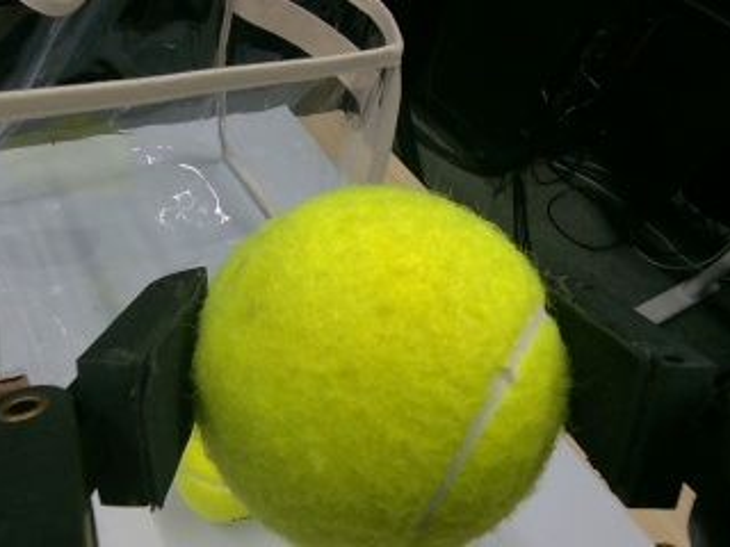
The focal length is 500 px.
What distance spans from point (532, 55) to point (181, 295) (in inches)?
62.41

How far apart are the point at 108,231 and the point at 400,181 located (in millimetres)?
307

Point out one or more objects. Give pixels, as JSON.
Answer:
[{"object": "clear bag", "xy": [128, 78]}]

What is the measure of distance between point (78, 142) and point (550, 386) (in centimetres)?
49.0

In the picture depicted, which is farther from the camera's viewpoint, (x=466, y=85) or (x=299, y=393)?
(x=466, y=85)

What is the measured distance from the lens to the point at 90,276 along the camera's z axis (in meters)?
0.36

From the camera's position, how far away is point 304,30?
34.9 centimetres

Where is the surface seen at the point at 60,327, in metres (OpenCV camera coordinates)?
(-0.213, 0.038, 0.330)

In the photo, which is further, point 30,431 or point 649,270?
point 649,270

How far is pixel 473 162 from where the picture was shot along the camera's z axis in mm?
1685

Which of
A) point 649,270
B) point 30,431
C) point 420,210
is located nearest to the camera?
point 30,431

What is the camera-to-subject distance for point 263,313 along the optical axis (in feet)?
0.24

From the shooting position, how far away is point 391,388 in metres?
0.07

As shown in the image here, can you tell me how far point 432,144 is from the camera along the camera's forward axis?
1728 millimetres

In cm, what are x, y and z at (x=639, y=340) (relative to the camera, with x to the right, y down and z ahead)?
(4.0, 1.0, 7.5)

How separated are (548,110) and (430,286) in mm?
1764

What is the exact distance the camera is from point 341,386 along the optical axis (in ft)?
0.22

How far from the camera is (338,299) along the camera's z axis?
7.1 centimetres
